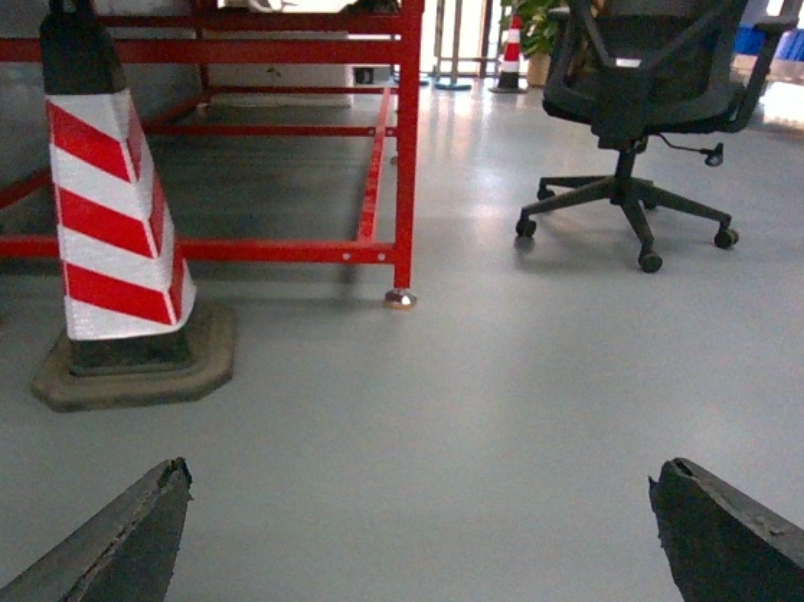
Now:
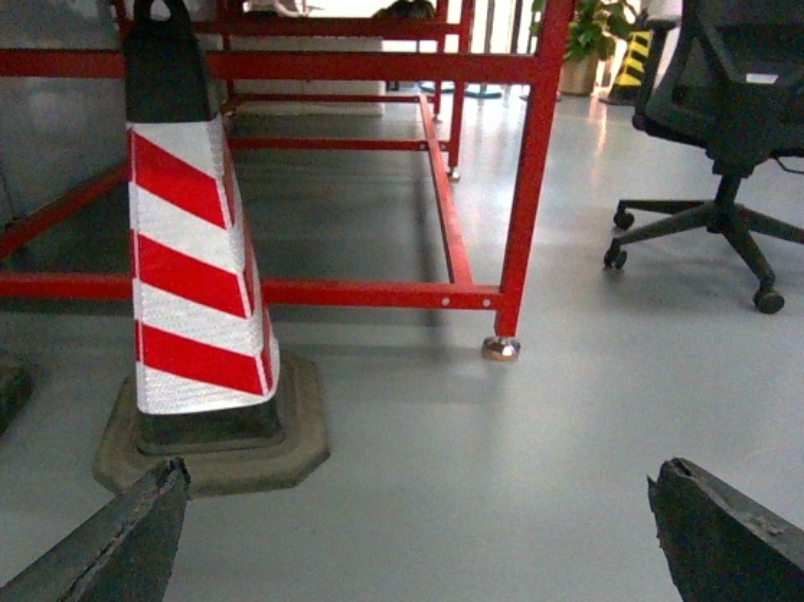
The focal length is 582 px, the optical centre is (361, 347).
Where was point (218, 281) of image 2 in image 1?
[128, 227]
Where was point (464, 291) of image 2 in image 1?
[362, 247]
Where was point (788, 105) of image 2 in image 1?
[656, 86]
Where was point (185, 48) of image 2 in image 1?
[88, 33]
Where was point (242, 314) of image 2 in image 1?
[150, 255]
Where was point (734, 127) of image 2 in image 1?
[610, 106]
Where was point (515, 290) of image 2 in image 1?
[405, 245]
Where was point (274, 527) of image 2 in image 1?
[175, 429]
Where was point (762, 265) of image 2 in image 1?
[644, 229]
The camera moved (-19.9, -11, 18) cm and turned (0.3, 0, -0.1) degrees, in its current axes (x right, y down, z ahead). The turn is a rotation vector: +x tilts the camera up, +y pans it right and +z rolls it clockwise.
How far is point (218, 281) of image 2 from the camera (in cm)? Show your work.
Match in image 1: (128, 227)
Lens distortion: small
Corrected for the turn = (128, 227) rotated by (-0.3, 0, 0.1) degrees = (128, 230)
Shift in x = 128 - 218 = -90 px
Pixels from centre = 128 - 361 = -233 px
Depth = (focal length · move right - pixels from centre · move ahead) / shift = (582 · (-19.9) - (-233) · 18) / (-90) = (-11581.8 - (-4194)) / (-90) = -7387.8 / (-90) = 82.1 cm
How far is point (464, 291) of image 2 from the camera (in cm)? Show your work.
Match in image 1: (362, 247)
Lens distortion: small
Corrected for the turn = (362, 247) rotated by (-0.3, 0, 0.1) degrees = (362, 250)
Shift in x = 362 - 464 = -102 px
Pixels from centre = 362 - 361 = 1 px
Depth = (focal length · move right - pixels from centre · move ahead) / shift = (582 · (-19.9) - 1 · 18) / (-102) = (-11581.8 - 18) / (-102) = -11599.8 / (-102) = 113.7 cm
